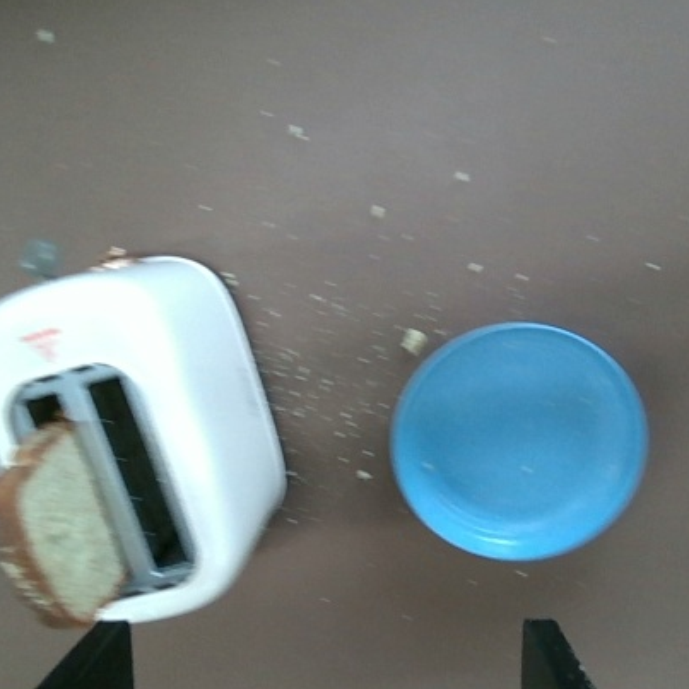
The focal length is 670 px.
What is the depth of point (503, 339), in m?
0.514
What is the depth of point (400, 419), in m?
0.525
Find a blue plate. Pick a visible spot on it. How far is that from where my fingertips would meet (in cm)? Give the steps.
Where the fingertips would meet: at (329, 633), depth ~ 16.4 cm
Blue plate: at (520, 426), depth ~ 53.9 cm
Forward = object depth - fingertip depth = 53.9 - 16.4 = 37.5 cm
Right of the fingertips ~ 13.2 cm
Down from the fingertips ~ -2.7 cm
Total distance = sqrt(forward**2 + right**2 + down**2) = sqrt(37.5**2 + 13.2**2 + (-2.7)**2) = 39.8 cm
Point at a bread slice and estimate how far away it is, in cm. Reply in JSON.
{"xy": [60, 554], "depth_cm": 36.0}
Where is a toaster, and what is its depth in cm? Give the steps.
Location: (132, 349)
Edge pixels: (77, 273), (189, 609)
Size in pixels = sqrt((189 - 77)**2 + (609 - 273)**2) = 354 px
Physical size ~ 21.7 cm
Distance = focal length * physical size / size in pixels = 670 * 21.7 / 354 = 41.1 cm
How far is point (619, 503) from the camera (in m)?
0.531
